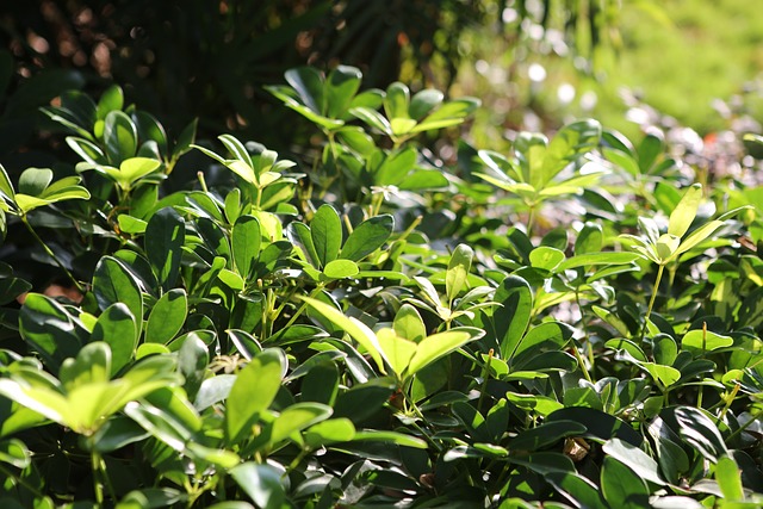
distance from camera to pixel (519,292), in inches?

roughly 45.5 inches

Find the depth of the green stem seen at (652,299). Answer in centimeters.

roughly 118.1 centimeters

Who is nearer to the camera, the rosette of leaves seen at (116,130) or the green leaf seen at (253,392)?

the green leaf

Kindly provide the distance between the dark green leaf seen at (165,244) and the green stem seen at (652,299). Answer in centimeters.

roughly 46.0 centimeters

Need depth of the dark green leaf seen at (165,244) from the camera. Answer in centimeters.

roughly 117.3 centimeters

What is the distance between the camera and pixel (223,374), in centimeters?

roughly 104.7 centimeters

